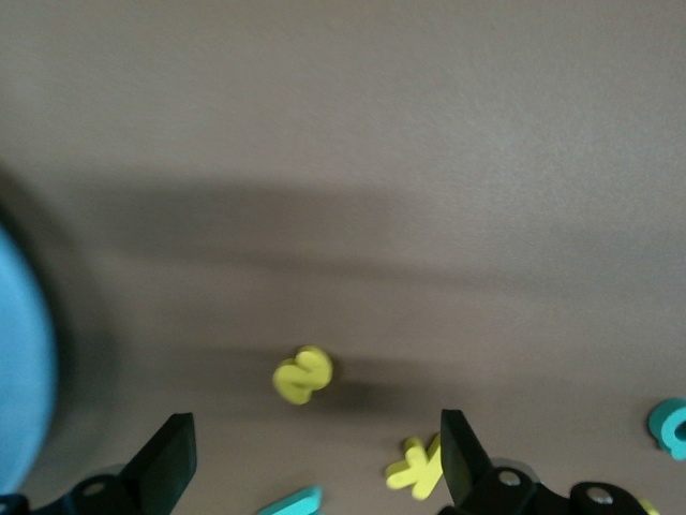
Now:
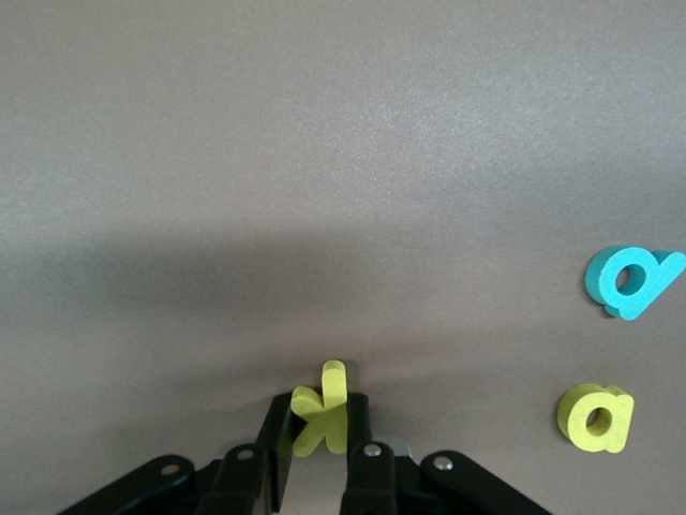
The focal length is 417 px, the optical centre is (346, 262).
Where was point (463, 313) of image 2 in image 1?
[549, 417]
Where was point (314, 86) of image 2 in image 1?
[497, 227]
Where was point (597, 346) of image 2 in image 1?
[643, 468]
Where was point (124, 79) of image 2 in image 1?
[360, 185]
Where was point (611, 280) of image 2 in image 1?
[672, 427]
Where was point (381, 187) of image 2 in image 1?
[521, 311]
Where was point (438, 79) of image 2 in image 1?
[590, 246]
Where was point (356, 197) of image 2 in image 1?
[500, 314]
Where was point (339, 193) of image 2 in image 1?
[488, 308]
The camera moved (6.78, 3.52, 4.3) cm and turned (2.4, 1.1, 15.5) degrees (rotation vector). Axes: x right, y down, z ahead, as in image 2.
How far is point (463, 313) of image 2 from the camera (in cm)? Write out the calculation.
Same point in image 1: (549, 417)
Lens distortion: small
Without the rotation = (549, 417) rotated by (-2.4, -1.1, -15.5) degrees = (578, 376)
Shift in x = 578 - 463 = 115 px
Pixels from centre = 578 - 346 = 232 px
Depth = (focal length * move right - pixels from centre * move ahead) / shift = (417 * 6.78 - 232 * 4.3) / 115 = (2827.26 - 997.6) / 115 = 1829.66 / 115 = 15.9 cm
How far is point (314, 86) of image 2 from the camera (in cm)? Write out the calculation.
Same point in image 1: (497, 227)
Lens distortion: small
Without the rotation = (497, 227) rotated by (-2.4, -1.1, -15.5) degrees = (475, 207)
Shift in x = 475 - 314 = 161 px
Pixels from centre = 475 - 346 = 129 px
Depth = (focal length * move right - pixels from centre * move ahead) / shift = (417 * 6.78 - 129 * 4.3) / 161 = (2827.26 - 554.7) / 161 = 2272.56 / 161 = 14.1 cm
